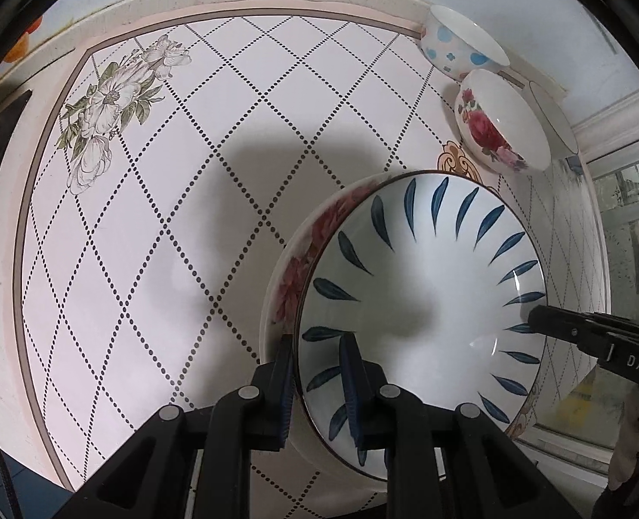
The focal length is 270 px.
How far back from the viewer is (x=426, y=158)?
22.0 centimetres

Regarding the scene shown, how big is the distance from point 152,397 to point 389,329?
174mm

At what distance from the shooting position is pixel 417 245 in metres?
0.156

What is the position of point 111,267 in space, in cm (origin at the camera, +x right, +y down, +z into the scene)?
(-15.5, 0.4, 15.3)

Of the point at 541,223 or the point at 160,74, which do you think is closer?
the point at 160,74

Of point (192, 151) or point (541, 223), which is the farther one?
point (541, 223)

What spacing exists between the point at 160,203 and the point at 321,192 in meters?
0.121

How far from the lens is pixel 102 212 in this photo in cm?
15.7

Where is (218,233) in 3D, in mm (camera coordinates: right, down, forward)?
(-70, -19, 174)

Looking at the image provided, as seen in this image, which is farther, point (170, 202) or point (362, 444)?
point (170, 202)

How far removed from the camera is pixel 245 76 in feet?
0.653

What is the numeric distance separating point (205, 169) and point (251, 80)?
0.104m

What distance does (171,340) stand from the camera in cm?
15.5

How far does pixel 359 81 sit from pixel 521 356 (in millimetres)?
282

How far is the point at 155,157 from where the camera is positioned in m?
0.173

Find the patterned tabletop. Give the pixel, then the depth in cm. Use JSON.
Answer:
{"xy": [164, 238], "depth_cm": 16.5}

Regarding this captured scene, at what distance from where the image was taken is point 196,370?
155 mm

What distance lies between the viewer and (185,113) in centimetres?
18.3
